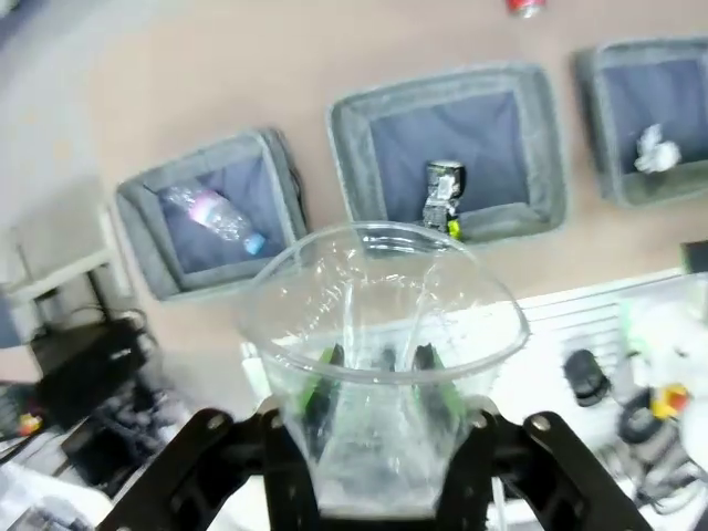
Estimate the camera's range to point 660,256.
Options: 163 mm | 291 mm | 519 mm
519 mm
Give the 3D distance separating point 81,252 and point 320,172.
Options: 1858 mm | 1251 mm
1858 mm
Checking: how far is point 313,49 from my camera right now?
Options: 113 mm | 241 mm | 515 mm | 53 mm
515 mm
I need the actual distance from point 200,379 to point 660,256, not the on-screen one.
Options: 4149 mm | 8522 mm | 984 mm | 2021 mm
2021 mm
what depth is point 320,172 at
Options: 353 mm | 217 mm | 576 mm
576 mm
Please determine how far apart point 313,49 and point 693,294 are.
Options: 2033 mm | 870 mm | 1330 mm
870 mm
